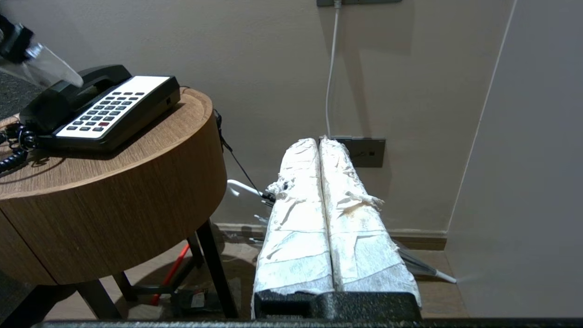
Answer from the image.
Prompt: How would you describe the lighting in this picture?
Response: Fairly dim, with soft shadows

Prompt: How far is it from point (121,188) over to the point @ (425,268) (millimetres)? Roughly is fine.
Response: 841 millimetres

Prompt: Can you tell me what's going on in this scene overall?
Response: A rounded wooden side table with dark legs stands on the left, holding a black desk phone with a pale keypad panel. In the middle, two long gripper fingers wrapped in whitish, ragged tape reach toward a plain wall with a dark outlet plate and a white cable. A smooth grey panel fills the right side, and some cables and a red item can be seen near the floor.

Prompt: Distance, point (542,180) to point (550,216) (millimetres)? Roughly is fine.
Response: 61 millimetres

Prompt: In this picture, how far from the camera is point (342,85) (millimetres)? Roughly is fine.
Response: 723 millimetres

Prompt: What's the depth to point (121,188) (millimetres)? Roughly is fine.
Response: 383 millimetres

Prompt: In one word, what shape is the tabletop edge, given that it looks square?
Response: Rounded

